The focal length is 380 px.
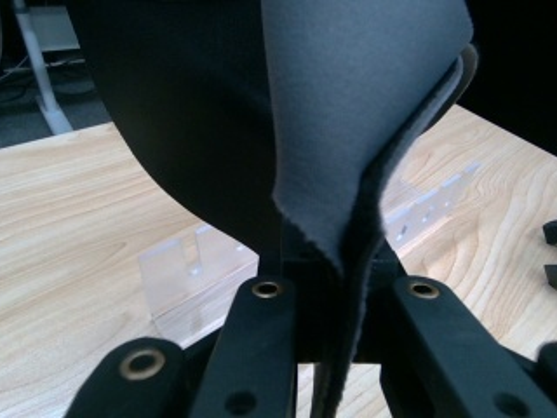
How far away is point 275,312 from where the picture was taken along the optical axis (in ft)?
0.228

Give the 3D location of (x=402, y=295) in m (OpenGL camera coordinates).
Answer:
(0.024, -0.017, -0.074)

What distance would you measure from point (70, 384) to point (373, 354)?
27.9cm

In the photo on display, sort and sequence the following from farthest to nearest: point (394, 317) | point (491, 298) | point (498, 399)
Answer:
point (491, 298), point (394, 317), point (498, 399)

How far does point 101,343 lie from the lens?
0.306 metres

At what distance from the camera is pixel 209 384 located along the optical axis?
0.172ft

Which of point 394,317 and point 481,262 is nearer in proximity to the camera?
point 394,317

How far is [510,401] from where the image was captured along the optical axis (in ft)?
0.159

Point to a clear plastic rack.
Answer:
[194, 269]

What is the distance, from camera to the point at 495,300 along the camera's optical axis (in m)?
0.371

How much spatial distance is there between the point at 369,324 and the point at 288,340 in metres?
0.027

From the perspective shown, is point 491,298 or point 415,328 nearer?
point 415,328

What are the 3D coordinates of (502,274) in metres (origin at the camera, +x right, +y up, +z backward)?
(0.238, -0.070, -0.395)

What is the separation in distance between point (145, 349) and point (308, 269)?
3.7cm

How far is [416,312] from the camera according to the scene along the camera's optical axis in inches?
2.66

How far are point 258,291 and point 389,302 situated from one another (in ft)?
0.087

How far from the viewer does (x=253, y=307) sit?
0.234 feet

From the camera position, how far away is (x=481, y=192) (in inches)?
19.33
